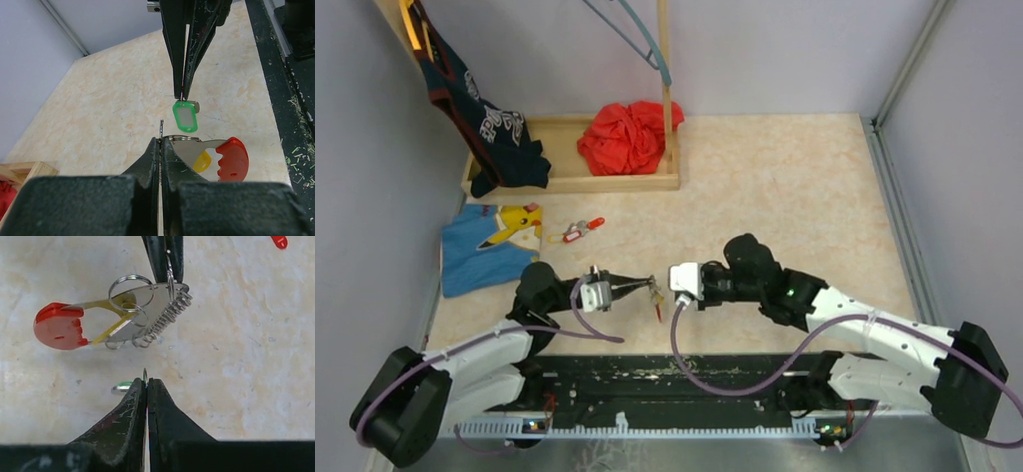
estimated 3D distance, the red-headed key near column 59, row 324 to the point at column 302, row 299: 13.5 in
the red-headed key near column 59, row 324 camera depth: 6.9 in
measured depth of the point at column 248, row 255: 15.3 in
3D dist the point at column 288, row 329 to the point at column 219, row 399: 5.3 in
